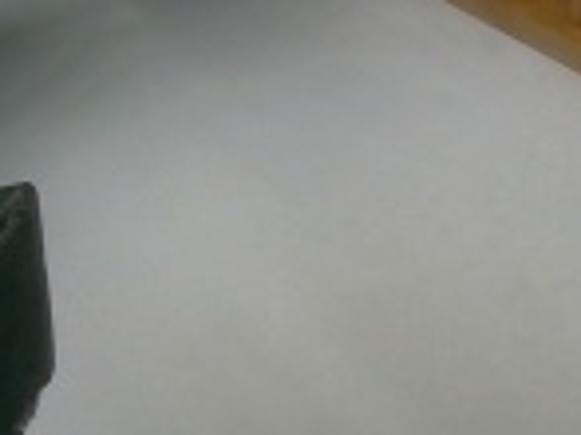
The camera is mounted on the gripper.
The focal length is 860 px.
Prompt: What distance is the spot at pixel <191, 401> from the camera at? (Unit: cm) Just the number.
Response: 27.2

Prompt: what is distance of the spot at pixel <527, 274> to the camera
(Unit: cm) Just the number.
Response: 28.4

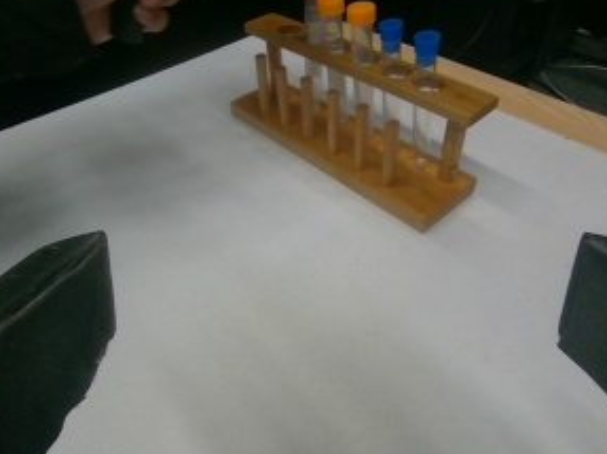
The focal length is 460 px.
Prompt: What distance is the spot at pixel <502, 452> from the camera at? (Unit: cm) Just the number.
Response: 23.4

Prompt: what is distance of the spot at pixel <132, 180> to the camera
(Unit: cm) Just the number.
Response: 40.1

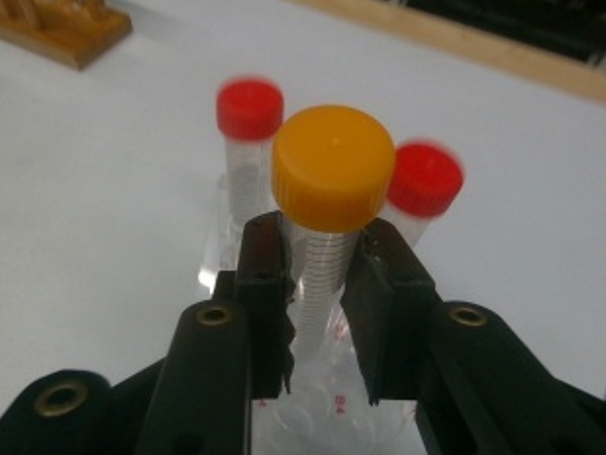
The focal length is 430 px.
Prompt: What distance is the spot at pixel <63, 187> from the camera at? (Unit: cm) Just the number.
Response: 25.1

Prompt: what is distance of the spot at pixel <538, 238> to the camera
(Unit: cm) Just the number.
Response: 27.7

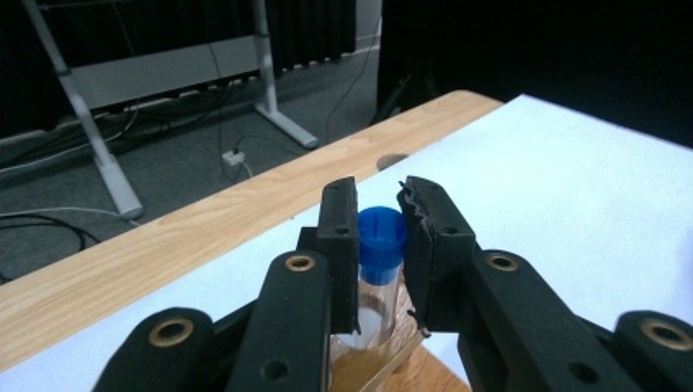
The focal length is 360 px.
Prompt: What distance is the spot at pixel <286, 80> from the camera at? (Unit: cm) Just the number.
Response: 218.9

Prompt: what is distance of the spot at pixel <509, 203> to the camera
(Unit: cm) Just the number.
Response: 31.7

